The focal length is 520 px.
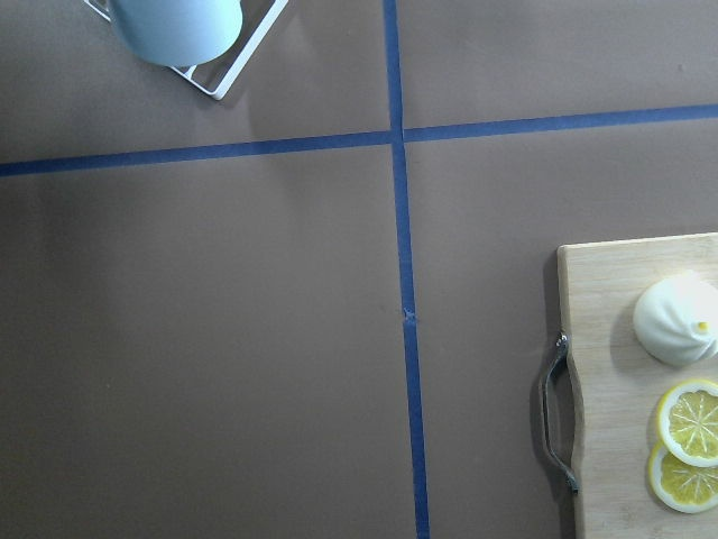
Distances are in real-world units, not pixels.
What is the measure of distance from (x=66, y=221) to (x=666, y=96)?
1.470 ft

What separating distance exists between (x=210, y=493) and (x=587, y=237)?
334mm

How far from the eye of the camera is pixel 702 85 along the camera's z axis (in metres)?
0.367

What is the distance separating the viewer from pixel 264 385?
0.388 meters

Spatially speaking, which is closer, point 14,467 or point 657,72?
point 657,72

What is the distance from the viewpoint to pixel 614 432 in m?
0.358

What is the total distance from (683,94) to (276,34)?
0.295 metres

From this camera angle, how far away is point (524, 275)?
0.376m

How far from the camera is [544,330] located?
0.376m

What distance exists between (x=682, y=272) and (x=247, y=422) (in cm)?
32.5

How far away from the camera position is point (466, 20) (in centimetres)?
37.6

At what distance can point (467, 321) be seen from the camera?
37.9 centimetres

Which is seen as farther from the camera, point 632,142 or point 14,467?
point 14,467

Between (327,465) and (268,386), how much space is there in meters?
0.072

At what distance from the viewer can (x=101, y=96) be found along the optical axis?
0.391 metres

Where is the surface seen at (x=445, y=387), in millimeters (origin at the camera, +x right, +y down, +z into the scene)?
(63, 84, 381)

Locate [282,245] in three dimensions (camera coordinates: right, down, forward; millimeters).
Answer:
(-57, -20, 386)

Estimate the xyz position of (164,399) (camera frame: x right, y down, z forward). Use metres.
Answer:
(-0.146, 0.095, 0.391)

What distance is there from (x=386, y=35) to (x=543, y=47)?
11.3 cm

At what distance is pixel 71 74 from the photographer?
0.391 metres
